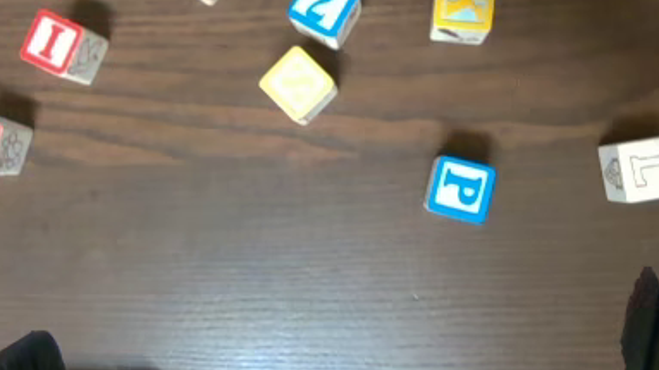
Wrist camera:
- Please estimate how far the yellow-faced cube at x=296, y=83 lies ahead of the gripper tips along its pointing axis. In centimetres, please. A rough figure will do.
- 22 centimetres ahead.
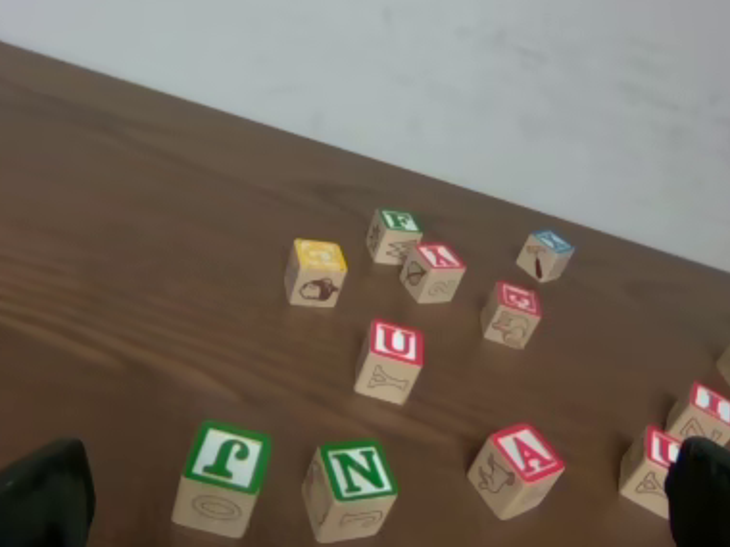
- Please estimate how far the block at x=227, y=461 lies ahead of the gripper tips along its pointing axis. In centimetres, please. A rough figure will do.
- 12 centimetres ahead.
